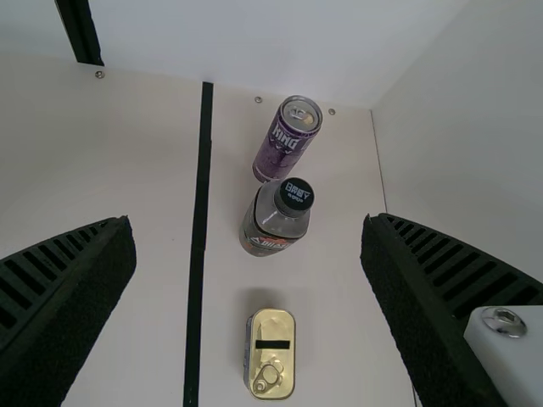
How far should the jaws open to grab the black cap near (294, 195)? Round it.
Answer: 0.04 metres
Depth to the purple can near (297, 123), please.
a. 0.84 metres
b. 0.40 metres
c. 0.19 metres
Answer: b. 0.40 metres
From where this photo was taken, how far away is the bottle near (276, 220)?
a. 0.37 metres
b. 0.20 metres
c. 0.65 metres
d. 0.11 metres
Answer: a. 0.37 metres
